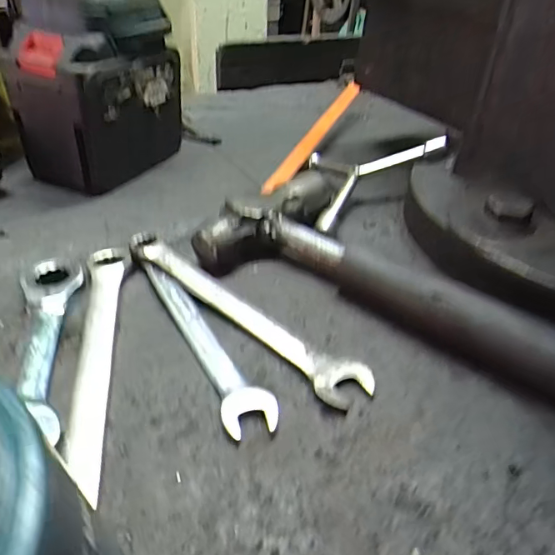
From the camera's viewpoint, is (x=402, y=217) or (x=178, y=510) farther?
(x=402, y=217)

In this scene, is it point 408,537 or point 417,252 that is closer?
point 408,537

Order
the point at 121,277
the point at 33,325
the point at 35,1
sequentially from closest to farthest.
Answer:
the point at 33,325 < the point at 121,277 < the point at 35,1

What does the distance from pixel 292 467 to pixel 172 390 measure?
65 millimetres

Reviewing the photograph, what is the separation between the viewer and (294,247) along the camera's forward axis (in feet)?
0.948

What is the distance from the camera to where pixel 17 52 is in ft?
1.044

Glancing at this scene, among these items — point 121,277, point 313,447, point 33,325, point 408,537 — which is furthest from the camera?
point 121,277

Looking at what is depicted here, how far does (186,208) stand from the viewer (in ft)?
1.136

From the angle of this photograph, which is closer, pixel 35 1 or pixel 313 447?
pixel 313 447

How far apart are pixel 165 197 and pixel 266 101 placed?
271 millimetres

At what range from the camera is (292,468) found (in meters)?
0.189

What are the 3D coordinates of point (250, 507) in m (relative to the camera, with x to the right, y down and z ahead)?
(-0.010, 0.083, 0.176)

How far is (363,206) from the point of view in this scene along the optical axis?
36.5 cm

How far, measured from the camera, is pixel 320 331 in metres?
0.248

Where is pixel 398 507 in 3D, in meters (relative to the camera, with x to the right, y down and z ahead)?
(0.044, 0.083, 0.176)

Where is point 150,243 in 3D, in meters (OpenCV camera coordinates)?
(-0.076, -0.020, 0.291)

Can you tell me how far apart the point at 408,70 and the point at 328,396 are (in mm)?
283

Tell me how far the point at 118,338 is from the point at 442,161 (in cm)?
25.3

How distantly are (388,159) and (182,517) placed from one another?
28.2cm

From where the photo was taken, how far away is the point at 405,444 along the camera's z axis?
196 millimetres

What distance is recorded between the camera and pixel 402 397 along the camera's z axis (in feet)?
0.705

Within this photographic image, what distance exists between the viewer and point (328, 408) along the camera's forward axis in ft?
0.690

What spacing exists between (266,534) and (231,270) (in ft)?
0.508
